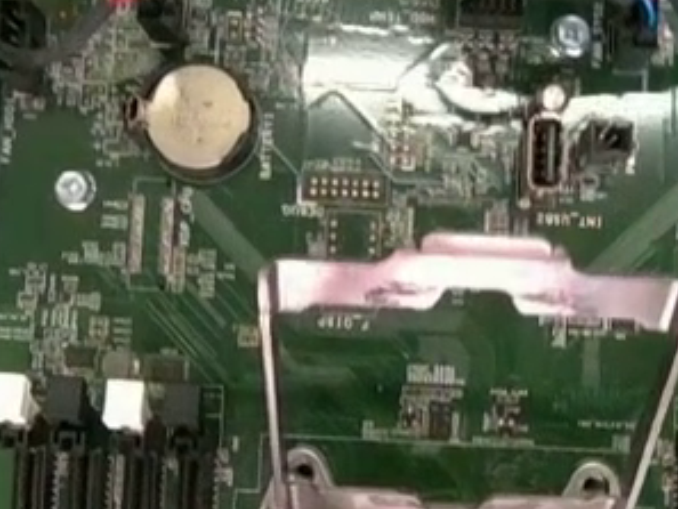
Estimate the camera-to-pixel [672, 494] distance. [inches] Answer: 6.5 in
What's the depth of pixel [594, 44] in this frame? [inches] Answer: 7.0 in
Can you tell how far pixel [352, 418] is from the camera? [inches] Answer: 6.8 in
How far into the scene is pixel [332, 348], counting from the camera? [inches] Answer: 6.8 in
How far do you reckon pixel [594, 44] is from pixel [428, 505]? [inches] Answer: 3.8 in
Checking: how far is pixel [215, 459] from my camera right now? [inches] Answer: 6.7 in
